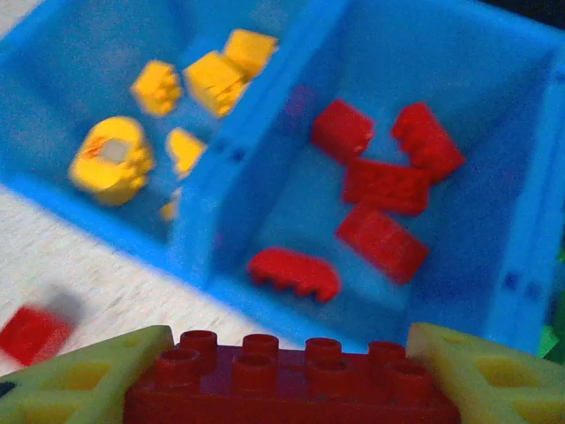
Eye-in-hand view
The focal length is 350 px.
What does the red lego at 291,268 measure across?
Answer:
A gripper closing on the red lego at 291,268 needs an opening of about 2.3cm.
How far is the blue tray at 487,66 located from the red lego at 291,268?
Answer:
Measured in 3D, the distance from the blue tray at 487,66 to the red lego at 291,268 is 19.1cm.
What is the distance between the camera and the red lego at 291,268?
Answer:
The red lego at 291,268 has a depth from the camera of 23.2cm.
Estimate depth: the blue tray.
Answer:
Looking through the camera, the blue tray is about 23.3cm away.
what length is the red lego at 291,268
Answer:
The physical length of the red lego at 291,268 comes to roughly 6.1cm.
